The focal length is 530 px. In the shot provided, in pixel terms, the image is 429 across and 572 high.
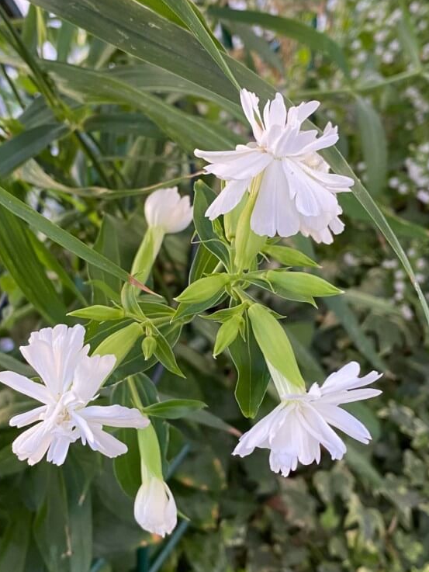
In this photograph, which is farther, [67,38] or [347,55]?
[347,55]

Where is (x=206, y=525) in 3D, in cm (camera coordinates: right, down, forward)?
(-1, 24, 54)

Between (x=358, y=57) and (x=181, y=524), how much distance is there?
69 cm

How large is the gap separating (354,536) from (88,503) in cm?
44

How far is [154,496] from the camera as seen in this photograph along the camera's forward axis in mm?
214

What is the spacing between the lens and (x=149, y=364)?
0.21 meters

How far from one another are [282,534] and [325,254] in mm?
381

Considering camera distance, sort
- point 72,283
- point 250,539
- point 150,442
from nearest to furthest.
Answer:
1. point 150,442
2. point 72,283
3. point 250,539

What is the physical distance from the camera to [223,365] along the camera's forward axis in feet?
1.99

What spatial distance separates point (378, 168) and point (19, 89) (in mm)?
378

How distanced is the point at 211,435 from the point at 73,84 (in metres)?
0.39

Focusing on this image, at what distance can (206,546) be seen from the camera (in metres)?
0.61

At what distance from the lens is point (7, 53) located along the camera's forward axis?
0.43 meters

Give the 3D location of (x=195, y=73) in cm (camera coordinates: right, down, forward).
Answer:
(-1, -9, 22)

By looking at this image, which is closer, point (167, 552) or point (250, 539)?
point (167, 552)

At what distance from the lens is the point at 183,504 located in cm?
53

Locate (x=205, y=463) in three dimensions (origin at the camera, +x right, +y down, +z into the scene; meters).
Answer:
(-0.01, 0.17, 0.52)

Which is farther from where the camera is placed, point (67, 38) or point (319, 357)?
point (319, 357)

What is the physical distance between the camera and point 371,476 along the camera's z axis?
0.58 meters

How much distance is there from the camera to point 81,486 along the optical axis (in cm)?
34

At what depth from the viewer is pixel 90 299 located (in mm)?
375

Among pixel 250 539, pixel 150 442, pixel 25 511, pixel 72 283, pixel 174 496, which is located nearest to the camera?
pixel 150 442

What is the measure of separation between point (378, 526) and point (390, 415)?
139mm
